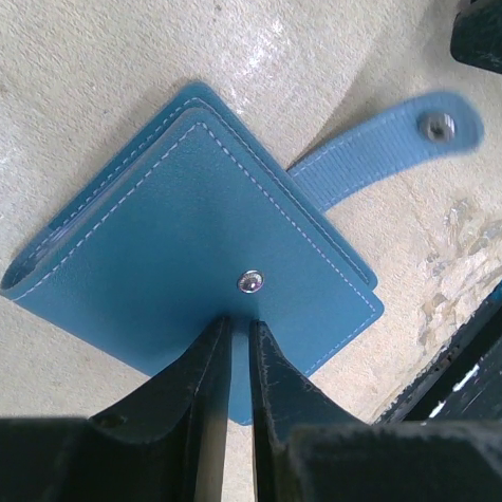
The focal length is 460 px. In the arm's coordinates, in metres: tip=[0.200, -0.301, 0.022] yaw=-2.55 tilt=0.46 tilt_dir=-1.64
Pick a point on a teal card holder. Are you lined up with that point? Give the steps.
Teal card holder: at (178, 217)
Spot straight below the gripper: (227, 301)
Gap right in the picture ≈ -0.017 m
Gap up in the picture ≈ 0.043 m
Picture right, in the arm's axes = (cos(yaw), sin(yaw)) = (cos(-2.55), sin(-2.55)) = (-0.830, -0.558)
Picture up, in the arm's axes = (-sin(yaw), cos(yaw)) = (0.558, -0.830)
Move = gap right × picture right + gap up × picture up = -0.017 × (-0.830, -0.558) + 0.043 × (0.558, -0.830) = (0.038, -0.026) m
Goal = tip + move = (0.200, -0.301) + (0.038, -0.026) = (0.238, -0.327) m
Length of the move = √(0.038² + (-0.026)²) = 0.046 m
Lined up (within 0.02 m)? 0.046 ≥ 0.02, so no
